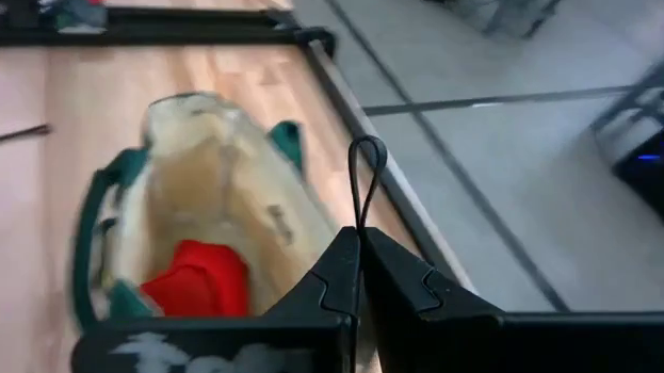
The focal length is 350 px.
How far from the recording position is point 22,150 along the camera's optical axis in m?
0.351

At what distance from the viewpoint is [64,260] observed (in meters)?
0.301

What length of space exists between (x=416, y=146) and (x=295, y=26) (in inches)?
55.30

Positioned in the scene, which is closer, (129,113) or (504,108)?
(129,113)

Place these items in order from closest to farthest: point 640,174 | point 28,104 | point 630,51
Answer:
point 28,104 → point 640,174 → point 630,51

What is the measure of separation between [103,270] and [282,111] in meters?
0.329

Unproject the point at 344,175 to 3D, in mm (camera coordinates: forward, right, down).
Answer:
(447, 17, -14)

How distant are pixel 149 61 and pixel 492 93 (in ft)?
8.152

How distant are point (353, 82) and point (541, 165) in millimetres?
1253

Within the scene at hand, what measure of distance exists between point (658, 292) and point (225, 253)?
225.9cm

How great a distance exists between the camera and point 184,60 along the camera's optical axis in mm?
500

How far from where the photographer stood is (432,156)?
1887mm

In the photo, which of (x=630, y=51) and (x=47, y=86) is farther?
(x=630, y=51)

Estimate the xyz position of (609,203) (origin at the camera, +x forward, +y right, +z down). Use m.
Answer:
(2.022, 1.644, 0.098)

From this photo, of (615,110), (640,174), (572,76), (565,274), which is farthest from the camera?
(572,76)

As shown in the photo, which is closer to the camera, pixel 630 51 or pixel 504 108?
pixel 504 108

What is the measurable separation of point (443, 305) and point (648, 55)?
17.284 ft

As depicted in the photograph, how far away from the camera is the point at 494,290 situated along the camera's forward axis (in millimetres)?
1468

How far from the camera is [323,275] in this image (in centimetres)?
7.3

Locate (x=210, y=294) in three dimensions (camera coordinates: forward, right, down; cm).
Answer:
(24.1, -8.4, 7.5)

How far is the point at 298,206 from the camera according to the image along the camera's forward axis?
0.806ft

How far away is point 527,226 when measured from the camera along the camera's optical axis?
174.3cm

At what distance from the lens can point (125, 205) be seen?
8.48 inches
